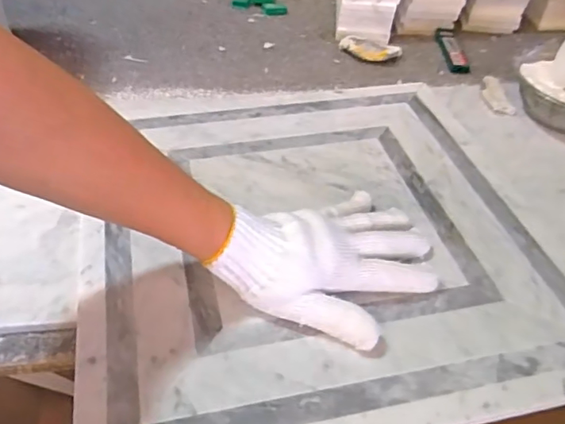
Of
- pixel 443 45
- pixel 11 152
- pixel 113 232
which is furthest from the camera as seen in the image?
pixel 443 45

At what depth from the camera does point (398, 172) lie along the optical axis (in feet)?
1.74

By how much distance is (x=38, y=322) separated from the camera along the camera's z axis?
393mm

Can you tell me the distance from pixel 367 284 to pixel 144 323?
0.543 feet

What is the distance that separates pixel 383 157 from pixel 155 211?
11.32 inches

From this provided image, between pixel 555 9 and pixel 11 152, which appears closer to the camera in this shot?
pixel 11 152

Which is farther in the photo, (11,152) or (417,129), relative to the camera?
(417,129)

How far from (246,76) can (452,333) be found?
424 mm

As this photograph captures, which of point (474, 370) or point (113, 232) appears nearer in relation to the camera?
point (474, 370)

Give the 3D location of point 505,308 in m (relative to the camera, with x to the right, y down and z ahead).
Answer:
(0.171, 0.074, 0.418)

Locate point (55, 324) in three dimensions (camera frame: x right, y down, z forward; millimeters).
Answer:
(-168, 83, 396)

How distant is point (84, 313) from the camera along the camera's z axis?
0.39m

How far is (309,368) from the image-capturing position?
0.37m

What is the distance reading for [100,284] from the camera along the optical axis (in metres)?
0.41

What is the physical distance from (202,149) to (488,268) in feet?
0.94

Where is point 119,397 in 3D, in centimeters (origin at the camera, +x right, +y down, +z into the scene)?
(-10.5, 11.9, 34.5)

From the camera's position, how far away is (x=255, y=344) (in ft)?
1.25

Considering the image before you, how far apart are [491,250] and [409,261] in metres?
0.08

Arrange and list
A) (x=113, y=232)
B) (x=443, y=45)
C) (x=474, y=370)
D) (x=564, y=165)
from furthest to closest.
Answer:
(x=443, y=45) → (x=564, y=165) → (x=113, y=232) → (x=474, y=370)

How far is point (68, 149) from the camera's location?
28.6 centimetres

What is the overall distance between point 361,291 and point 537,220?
20.5 cm

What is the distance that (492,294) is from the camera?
0.43 m

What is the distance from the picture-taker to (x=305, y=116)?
1.950 feet
